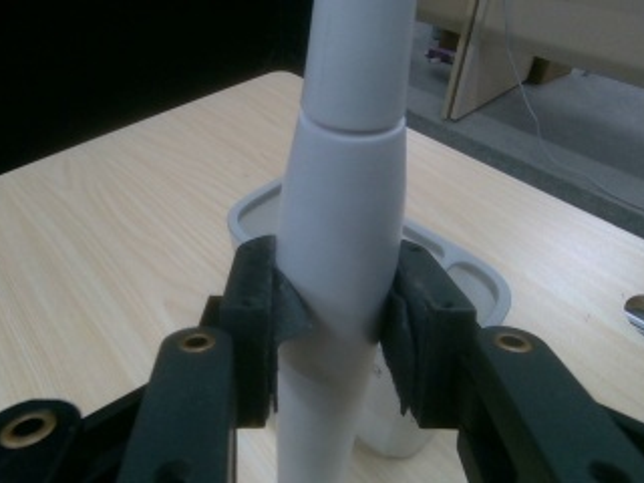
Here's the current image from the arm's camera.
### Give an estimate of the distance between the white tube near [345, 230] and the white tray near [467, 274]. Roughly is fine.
Approximately 17 cm

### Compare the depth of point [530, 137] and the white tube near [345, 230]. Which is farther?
Point [530, 137]

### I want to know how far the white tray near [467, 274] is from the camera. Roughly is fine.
Approximately 23 cm

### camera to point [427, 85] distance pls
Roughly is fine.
Approximately 225 cm

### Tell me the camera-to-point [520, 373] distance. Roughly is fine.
Approximately 7 cm

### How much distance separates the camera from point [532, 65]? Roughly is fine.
Approximately 227 cm

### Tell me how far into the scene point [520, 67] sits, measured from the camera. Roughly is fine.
Approximately 217 cm

